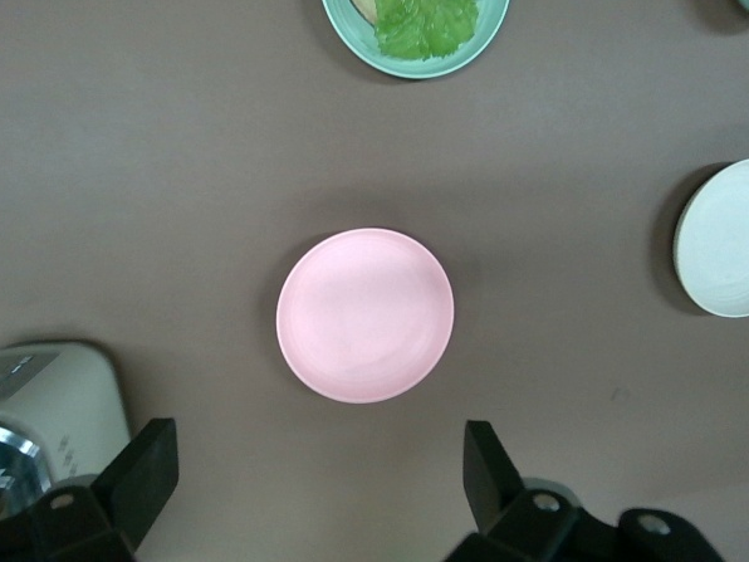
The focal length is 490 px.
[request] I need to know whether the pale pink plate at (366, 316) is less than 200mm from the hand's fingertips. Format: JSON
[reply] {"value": false}
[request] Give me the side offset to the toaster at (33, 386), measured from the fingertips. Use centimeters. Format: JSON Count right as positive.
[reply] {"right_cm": -25.9}
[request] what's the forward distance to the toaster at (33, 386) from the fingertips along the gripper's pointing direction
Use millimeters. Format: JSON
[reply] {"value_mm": 240}
